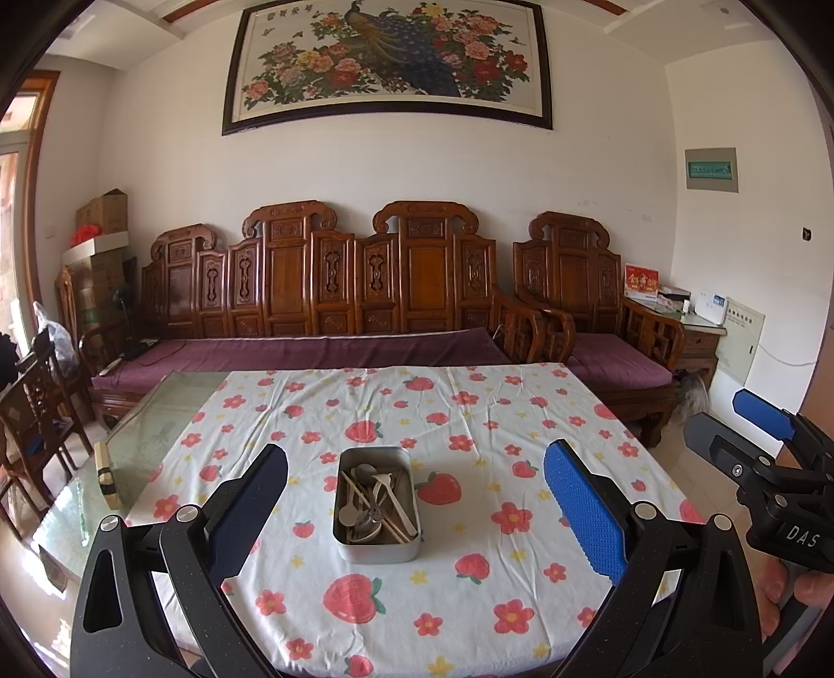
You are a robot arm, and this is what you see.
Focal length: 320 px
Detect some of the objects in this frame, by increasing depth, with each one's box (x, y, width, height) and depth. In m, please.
1. floral tablecloth: [129, 364, 568, 314]; 0.352 m
2. wooden side table: [622, 298, 105, 91]; 1.092 m
3. wooden sofa: [513, 212, 171, 235]; 1.309 m
4. wooden sofa: [80, 201, 464, 217]; 1.501 m

